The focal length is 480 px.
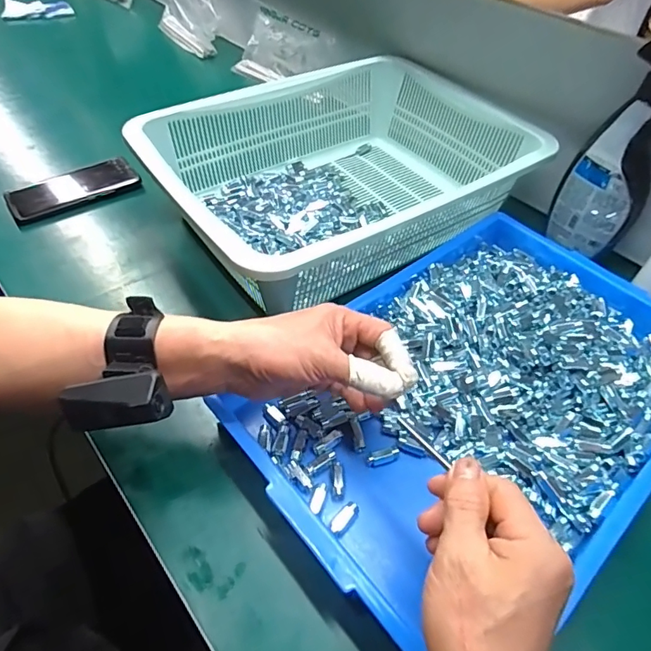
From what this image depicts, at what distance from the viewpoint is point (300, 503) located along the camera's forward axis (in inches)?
13.57

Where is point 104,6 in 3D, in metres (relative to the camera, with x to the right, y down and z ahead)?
(-0.556, -0.802, 1.179)

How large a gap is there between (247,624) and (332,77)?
0.645 metres

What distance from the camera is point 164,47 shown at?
1142 millimetres

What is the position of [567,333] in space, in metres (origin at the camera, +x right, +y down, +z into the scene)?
(0.223, 0.007, 0.445)

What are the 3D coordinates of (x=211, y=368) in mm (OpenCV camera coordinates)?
(-81, 30, 341)

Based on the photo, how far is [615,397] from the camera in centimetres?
42.8

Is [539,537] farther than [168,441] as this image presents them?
No

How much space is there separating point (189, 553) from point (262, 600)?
0.064 metres

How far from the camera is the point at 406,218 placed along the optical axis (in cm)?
45.4

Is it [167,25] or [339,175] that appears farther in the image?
[167,25]

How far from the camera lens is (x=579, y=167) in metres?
0.548

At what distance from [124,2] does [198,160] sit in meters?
0.863

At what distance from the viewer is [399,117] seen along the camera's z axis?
73.0cm

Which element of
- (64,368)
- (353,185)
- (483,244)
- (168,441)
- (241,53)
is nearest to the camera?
(64,368)

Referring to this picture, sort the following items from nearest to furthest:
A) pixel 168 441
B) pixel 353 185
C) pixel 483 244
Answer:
pixel 168 441 → pixel 483 244 → pixel 353 185

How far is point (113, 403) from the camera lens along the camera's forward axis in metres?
0.307

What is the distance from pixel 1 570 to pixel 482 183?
0.639 metres

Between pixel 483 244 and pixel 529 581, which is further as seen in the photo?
pixel 483 244

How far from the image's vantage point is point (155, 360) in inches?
13.25

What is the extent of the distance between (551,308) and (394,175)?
339 mm

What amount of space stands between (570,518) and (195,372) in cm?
30.6

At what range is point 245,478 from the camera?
40.9cm
